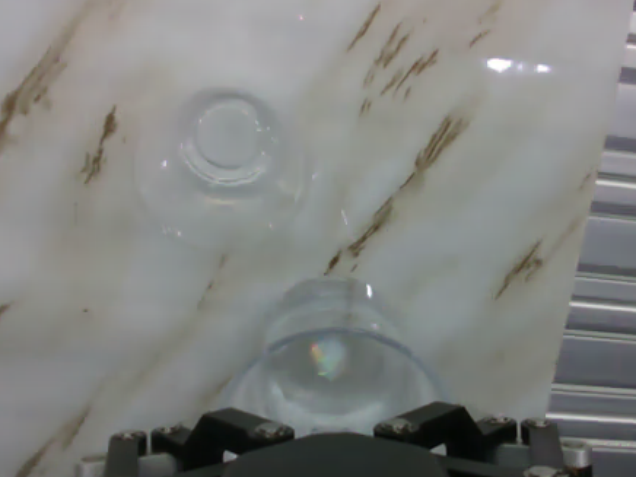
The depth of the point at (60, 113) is 0.352m.
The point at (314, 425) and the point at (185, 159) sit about 0.160m from each other.
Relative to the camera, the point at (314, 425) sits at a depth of 0.356m.
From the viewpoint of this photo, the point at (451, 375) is 0.418m away.
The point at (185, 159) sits 0.364m from the camera.
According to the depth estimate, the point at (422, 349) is 0.410m from the camera.
